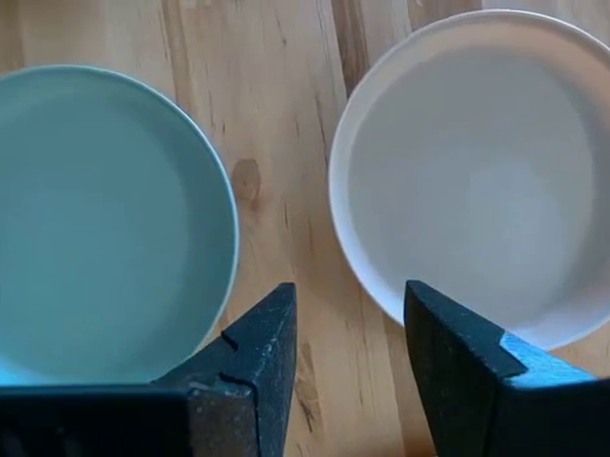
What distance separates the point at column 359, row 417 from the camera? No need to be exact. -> The distance between the lens and the point at column 359, row 417 is 235 mm.
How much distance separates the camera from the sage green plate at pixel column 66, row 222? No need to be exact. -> In this image, the depth of the sage green plate at pixel column 66, row 222 is roughly 238 mm.
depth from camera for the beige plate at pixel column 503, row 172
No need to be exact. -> Relative to the camera, the beige plate at pixel column 503, row 172 sits at a depth of 237 mm.
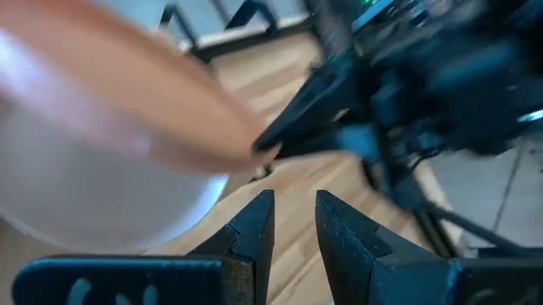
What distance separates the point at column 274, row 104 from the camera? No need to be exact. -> The distance between the lens and the point at column 274, row 104 is 557 mm.
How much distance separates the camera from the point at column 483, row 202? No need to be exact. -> In this image, the depth of the point at column 483, row 202 is roughly 3087 mm.
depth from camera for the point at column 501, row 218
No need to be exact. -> Relative to the camera, the point at column 501, row 218 sits at a depth of 3231 mm.
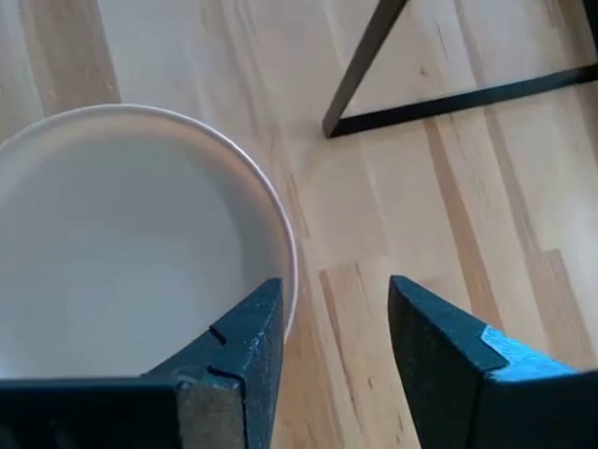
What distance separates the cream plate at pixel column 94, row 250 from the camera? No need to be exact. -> The distance between the lens and the cream plate at pixel column 94, row 250 is 229 mm.
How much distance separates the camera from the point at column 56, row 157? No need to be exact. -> In this image, the depth of the point at column 56, row 157 is roughly 230 mm.
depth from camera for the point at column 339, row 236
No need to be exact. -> Relative to the camera, the point at column 339, row 236 sits at a depth of 249 mm.
